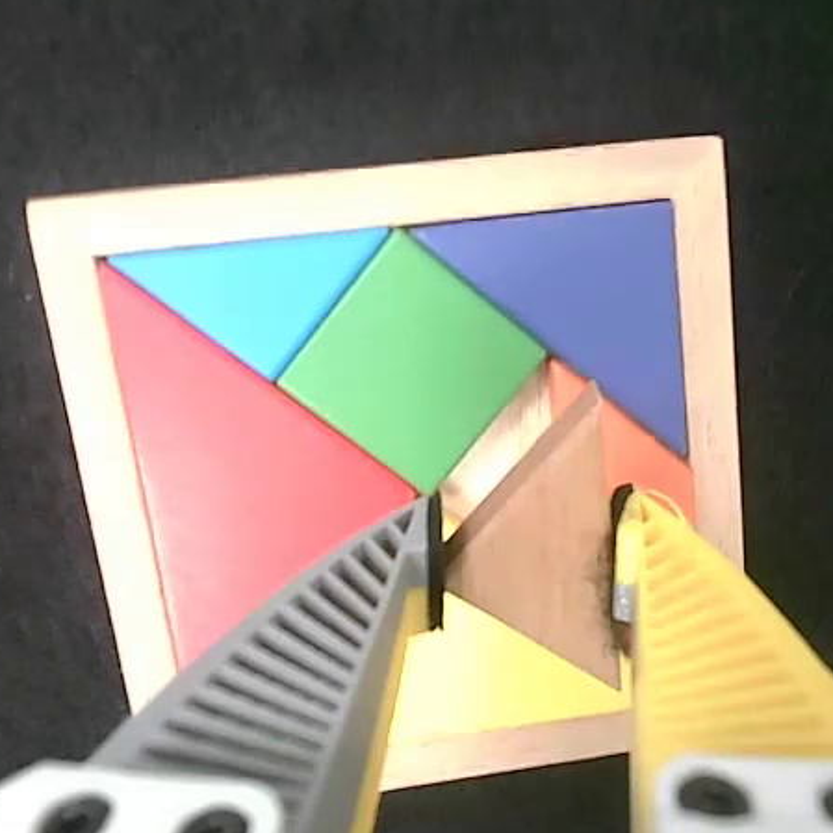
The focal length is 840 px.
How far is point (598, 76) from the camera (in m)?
0.153
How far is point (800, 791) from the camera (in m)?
0.073
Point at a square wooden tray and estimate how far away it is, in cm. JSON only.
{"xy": [377, 193], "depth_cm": 15.2}
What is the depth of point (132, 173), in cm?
14.8
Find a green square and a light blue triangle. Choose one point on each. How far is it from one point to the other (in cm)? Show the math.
Green square: pixel (410, 355), depth: about 15.7 cm
Light blue triangle: pixel (256, 295), depth: about 15.1 cm
Gap across the image: about 2.9 cm
Depth gap = 15.7 - 15.1 = 0.6 cm
Straight-line distance = sqrt(gap across the image^2 + depth gap^2) = sqrt(2.9^2 + 0.6^2) = 3.0 cm
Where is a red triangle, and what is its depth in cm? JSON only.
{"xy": [238, 490], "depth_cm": 15.7}
